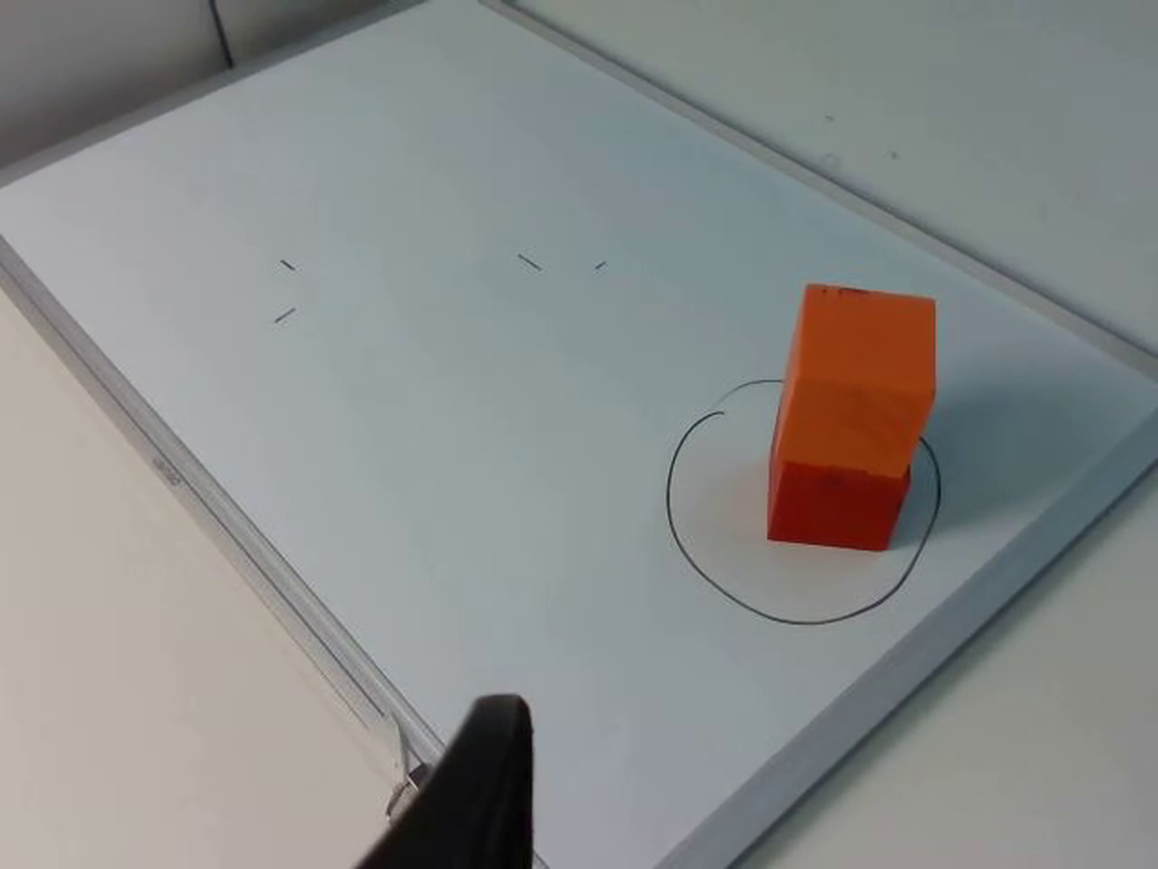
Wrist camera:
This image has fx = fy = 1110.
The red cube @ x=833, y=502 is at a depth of 45.5 cm.
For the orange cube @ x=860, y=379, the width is 5.2 cm.
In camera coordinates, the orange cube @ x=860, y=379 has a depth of 40.4 cm.
